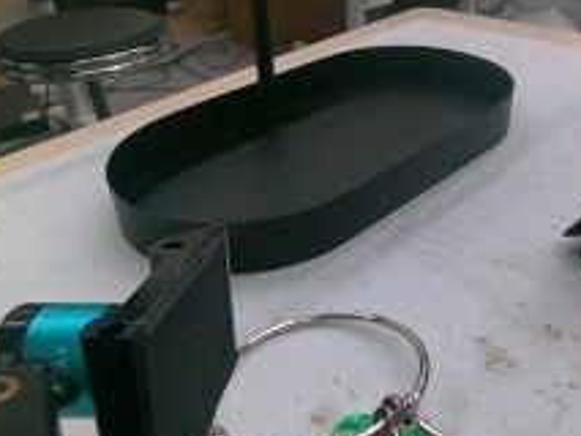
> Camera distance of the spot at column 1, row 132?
207.1 centimetres
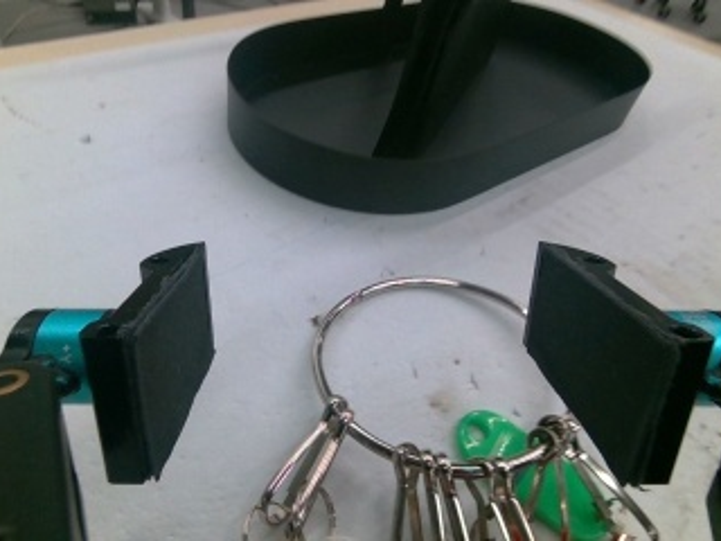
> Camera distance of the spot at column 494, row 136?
29.7 centimetres
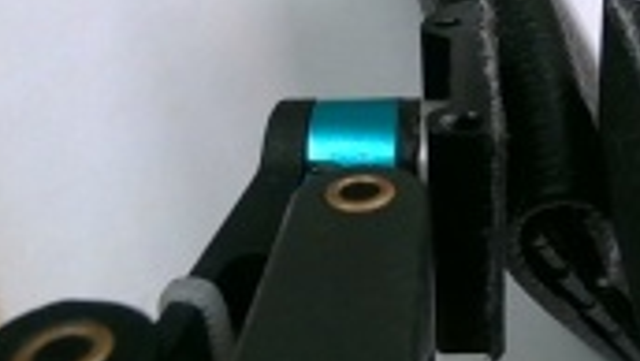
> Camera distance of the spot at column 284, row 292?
6.6 centimetres
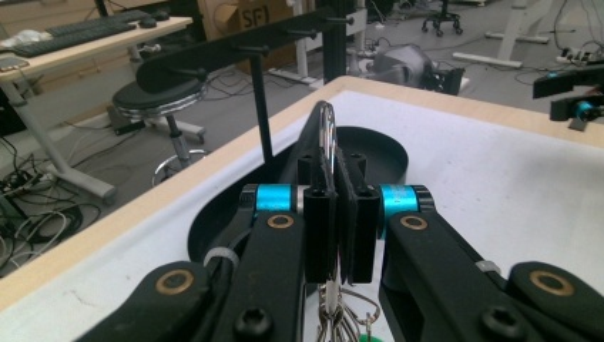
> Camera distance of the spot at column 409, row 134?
47.7 centimetres
